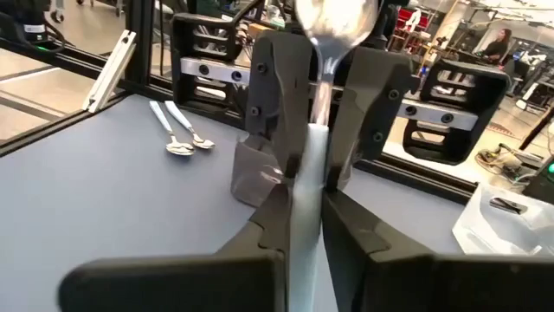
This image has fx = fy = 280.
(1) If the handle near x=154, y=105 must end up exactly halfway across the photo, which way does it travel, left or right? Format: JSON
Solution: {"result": "right"}
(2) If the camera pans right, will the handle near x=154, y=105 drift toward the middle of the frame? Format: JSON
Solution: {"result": "no"}
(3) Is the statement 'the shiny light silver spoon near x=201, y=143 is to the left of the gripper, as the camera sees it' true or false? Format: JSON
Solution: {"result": "true"}
